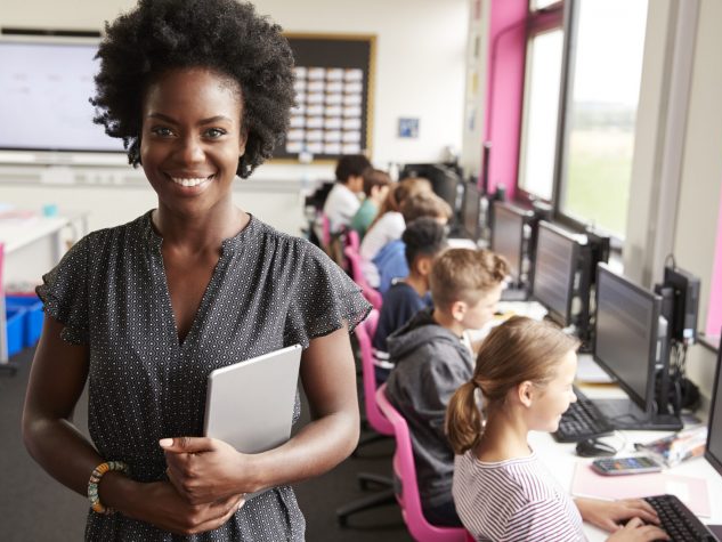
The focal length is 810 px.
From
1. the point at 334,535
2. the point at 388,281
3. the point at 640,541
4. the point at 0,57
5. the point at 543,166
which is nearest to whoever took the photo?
the point at 640,541

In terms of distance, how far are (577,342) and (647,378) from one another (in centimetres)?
56

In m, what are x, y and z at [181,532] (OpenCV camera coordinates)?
(-0.24, 0.35, 1.09)

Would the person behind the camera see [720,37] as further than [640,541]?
Yes

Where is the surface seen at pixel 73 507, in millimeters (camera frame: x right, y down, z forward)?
(-1137, 934, 3198)

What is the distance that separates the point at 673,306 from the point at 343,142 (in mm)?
5107

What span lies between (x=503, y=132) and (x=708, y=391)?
12.3ft

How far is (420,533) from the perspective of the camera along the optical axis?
2245 millimetres

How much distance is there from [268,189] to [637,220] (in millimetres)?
4552

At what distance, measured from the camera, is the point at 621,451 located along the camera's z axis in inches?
89.8

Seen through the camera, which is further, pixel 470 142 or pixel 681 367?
pixel 470 142

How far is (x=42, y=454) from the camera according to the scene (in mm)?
1161

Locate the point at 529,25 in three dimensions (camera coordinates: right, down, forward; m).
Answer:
(1.19, -1.73, 5.79)

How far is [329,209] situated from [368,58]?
1.91 metres

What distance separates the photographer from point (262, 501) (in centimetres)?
118

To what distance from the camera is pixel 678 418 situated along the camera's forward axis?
8.13 ft

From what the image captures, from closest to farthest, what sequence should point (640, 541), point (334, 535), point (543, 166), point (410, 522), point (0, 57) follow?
point (640, 541)
point (410, 522)
point (334, 535)
point (543, 166)
point (0, 57)

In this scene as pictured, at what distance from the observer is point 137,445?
1132 mm

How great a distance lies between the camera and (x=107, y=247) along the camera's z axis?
119 centimetres

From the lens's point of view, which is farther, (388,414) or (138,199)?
(138,199)

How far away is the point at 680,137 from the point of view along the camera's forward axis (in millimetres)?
2825

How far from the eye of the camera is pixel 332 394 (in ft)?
3.91

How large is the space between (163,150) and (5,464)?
2943mm
